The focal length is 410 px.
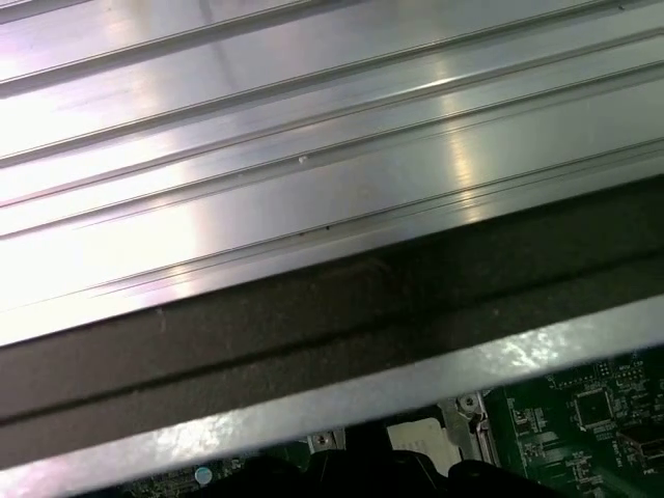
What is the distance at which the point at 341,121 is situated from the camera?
0.715 ft

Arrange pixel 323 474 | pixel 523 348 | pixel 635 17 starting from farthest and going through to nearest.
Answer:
pixel 635 17, pixel 323 474, pixel 523 348

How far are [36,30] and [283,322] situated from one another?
0.873 feet

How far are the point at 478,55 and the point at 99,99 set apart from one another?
0.672ft

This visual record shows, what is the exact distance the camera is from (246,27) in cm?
21.8

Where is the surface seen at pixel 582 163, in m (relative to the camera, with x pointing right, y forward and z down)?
(0.132, 0.214, -0.048)

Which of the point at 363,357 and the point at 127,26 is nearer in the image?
the point at 363,357

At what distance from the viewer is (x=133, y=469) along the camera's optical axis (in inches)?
1.84

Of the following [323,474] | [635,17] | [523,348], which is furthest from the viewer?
[635,17]

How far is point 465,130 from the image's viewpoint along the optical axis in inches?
8.53

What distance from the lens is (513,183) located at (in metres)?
0.215

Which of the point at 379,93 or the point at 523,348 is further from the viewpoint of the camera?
the point at 379,93

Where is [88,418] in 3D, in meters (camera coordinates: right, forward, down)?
(-0.028, 0.047, 0.019)

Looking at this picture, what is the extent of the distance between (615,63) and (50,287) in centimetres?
32.5

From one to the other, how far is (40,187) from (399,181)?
0.194 meters

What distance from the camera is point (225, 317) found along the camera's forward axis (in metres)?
0.046

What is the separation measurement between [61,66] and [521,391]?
29.0 cm

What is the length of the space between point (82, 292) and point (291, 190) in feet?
0.408

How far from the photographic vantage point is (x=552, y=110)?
0.709 ft

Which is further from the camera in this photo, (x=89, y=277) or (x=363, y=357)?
(x=89, y=277)

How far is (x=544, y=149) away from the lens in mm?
216

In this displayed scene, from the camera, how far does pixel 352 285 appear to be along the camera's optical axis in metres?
0.046

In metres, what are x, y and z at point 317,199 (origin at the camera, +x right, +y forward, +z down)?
(-0.007, 0.218, -0.029)
